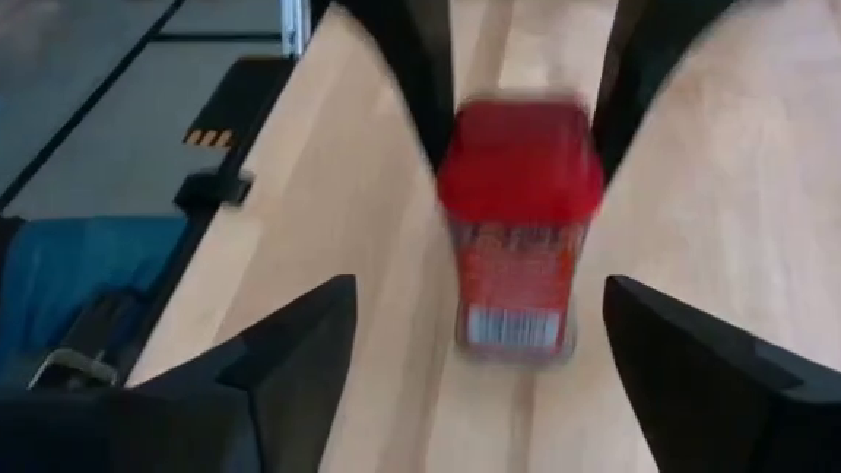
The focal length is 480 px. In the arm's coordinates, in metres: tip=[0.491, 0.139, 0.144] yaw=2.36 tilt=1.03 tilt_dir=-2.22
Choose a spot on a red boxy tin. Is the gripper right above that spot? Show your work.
Red boxy tin: pixel (519, 175)
Going straight down, the gripper lands at: (525, 436)
Offset right in the picture: about 0.012 m
Offset up in the picture: about 0.035 m
Picture right, in the arm's axes = (cos(yaw), sin(yaw)) = (cos(2.36), sin(2.36)) = (-0.710, 0.704)
Picture up, in the arm's axes = (-sin(yaw), cos(yaw)) = (-0.704, -0.710)
Move = offset right * picture right + offset up * picture up = 0.012 * (-0.710, 0.704) + 0.035 * (-0.704, -0.710) = (-0.033, -0.016) m
Target = tip + move = (0.491, 0.139) + (-0.033, -0.016) = (0.458, 0.123) m
Length of the move = sqrt((-0.033)^2 + (-0.016)^2) = 0.037 m
Lined up (within 0.02 m)? 0.037 >= 0.02, so no
